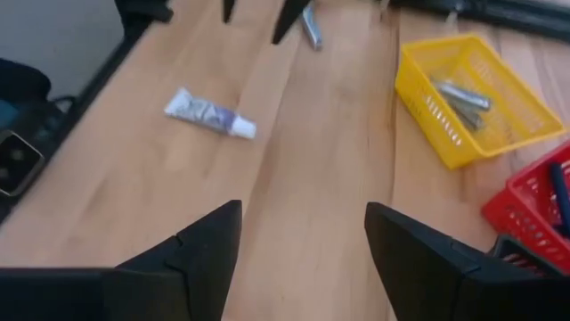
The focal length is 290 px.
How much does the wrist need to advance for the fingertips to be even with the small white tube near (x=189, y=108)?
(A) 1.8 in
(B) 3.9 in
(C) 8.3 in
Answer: C
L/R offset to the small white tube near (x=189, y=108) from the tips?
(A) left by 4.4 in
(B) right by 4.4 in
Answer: A
